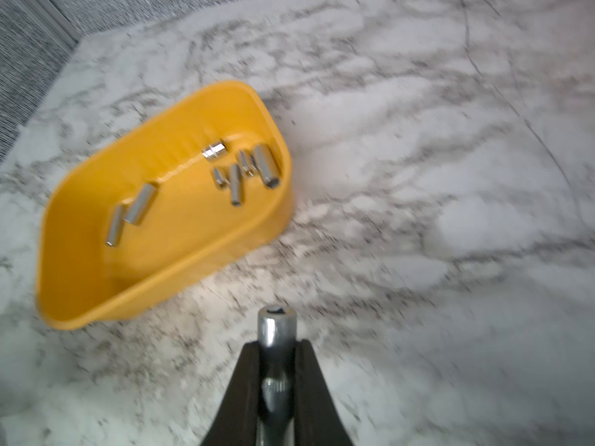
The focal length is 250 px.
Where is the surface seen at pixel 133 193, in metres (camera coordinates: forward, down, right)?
(0.289, -0.034, -0.203)

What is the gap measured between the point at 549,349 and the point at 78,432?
37.3 centimetres

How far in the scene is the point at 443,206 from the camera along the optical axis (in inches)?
8.76

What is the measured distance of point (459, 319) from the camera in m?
0.19

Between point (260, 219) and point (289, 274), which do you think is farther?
point (289, 274)

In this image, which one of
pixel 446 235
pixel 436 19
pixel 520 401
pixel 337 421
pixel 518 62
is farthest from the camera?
pixel 436 19

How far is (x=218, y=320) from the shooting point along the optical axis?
0.736 ft

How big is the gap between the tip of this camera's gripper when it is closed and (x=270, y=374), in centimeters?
2.5

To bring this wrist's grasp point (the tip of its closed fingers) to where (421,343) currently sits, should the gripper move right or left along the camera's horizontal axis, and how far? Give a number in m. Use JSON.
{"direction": "right", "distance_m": 0.097}

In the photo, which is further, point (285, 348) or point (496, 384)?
point (496, 384)

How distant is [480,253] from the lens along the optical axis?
204 millimetres

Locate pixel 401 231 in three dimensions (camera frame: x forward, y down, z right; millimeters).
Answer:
(222, 6, 87)

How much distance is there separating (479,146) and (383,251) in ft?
0.41

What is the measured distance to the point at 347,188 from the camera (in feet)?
0.81

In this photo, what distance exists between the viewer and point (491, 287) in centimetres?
19.5

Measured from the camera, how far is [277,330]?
0.07 metres

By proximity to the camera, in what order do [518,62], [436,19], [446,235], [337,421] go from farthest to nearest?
[436,19], [518,62], [446,235], [337,421]

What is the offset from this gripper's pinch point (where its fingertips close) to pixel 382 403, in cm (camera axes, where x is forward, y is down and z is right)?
(8.6, 6.8, 6.6)

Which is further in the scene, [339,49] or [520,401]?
[339,49]

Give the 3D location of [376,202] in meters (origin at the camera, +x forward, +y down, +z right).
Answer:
(0.235, -0.018, 0.071)

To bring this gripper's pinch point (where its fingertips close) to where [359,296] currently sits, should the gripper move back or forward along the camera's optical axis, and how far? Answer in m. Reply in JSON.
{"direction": "forward", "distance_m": 0.114}

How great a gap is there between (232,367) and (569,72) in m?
0.38

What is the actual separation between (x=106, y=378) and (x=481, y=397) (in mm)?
305

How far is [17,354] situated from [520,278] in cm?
48.4

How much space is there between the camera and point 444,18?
0.981ft

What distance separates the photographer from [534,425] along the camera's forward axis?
0.545 feet

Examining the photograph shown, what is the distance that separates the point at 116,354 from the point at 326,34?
16.88 inches
